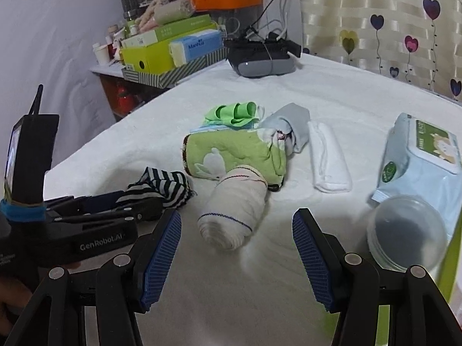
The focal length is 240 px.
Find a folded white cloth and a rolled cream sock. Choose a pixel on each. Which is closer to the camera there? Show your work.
Folded white cloth: pixel (328, 158), depth ≈ 24.8 cm
Rolled cream sock: pixel (232, 211), depth ≈ 18.4 cm
Depths: 18.4 < 24.8
Closer: rolled cream sock
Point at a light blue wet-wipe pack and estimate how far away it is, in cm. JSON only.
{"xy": [424, 158], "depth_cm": 16.3}
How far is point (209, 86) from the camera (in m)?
0.472
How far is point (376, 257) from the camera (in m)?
0.127
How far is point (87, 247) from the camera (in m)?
0.126
